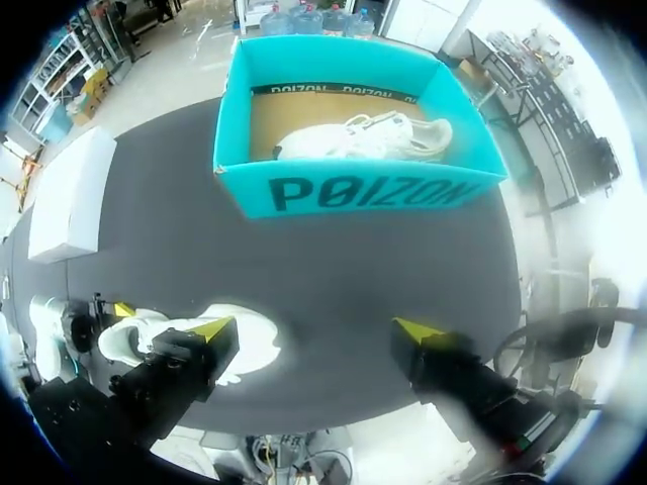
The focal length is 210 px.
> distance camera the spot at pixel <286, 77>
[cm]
32.6 cm
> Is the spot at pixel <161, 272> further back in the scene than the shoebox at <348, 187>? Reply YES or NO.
YES
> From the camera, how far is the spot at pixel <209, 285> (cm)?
30.5 cm
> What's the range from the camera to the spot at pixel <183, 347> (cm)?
6.3 cm
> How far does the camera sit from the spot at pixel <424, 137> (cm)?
31.6 cm
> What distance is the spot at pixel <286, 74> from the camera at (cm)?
31.8 cm
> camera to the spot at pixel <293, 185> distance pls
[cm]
22.9 cm
